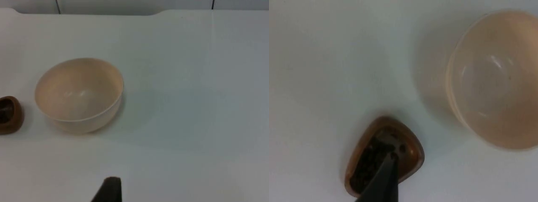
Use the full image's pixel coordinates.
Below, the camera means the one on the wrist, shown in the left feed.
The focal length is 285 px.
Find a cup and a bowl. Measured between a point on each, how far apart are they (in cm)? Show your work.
Cup: pixel (1, 115), depth ~ 51.4 cm
Bowl: pixel (80, 94), depth ~ 54.3 cm
Offset in the image plane ~ 13.9 cm
Depth offset = 54.3 - 51.4 = 2.9 cm
Distance = sqrt(offset in the image plane**2 + depth offset**2) = sqrt(13.9**2 + 2.9**2) = 14.2 cm
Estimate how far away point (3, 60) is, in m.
0.634
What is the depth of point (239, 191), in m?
0.404
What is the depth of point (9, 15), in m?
0.758
